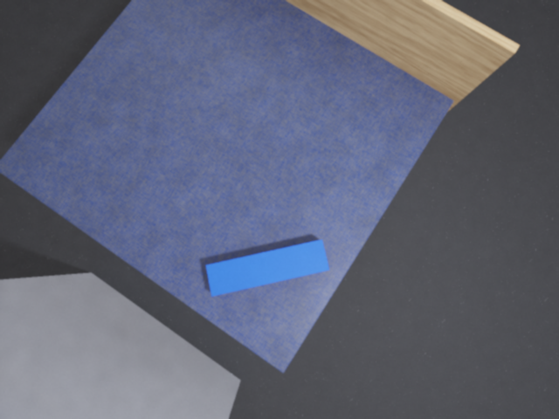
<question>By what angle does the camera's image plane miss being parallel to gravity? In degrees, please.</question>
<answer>81°</answer>
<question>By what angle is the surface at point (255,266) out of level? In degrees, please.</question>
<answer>0°</answer>
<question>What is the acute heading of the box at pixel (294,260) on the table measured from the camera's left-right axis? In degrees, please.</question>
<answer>12°</answer>
